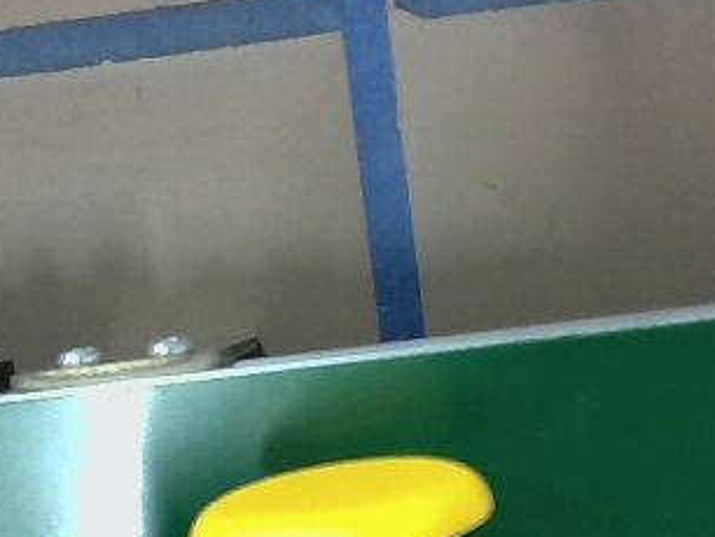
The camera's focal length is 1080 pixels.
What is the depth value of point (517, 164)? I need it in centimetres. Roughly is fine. 24 cm
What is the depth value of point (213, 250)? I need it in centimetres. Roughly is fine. 24 cm
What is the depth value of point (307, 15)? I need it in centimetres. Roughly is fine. 24 cm
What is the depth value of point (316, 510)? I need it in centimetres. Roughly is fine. 14 cm
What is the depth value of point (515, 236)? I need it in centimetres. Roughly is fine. 24 cm
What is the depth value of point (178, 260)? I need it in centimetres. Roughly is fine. 24 cm
